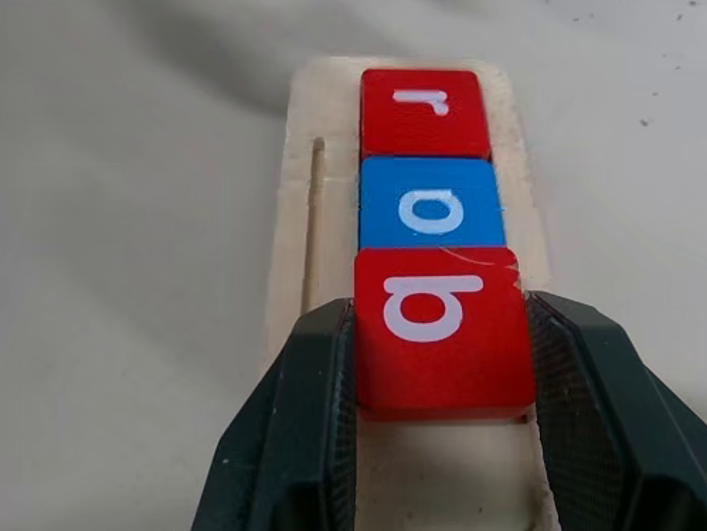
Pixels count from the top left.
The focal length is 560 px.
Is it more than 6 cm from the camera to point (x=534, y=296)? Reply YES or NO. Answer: YES.
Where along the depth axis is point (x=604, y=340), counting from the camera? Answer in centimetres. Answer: About 7.4 cm from the camera.
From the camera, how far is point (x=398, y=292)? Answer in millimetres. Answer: 98 mm, roughly.
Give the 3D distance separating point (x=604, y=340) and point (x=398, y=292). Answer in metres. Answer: I get 0.036 m.
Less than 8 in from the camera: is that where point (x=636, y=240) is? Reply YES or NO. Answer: YES.
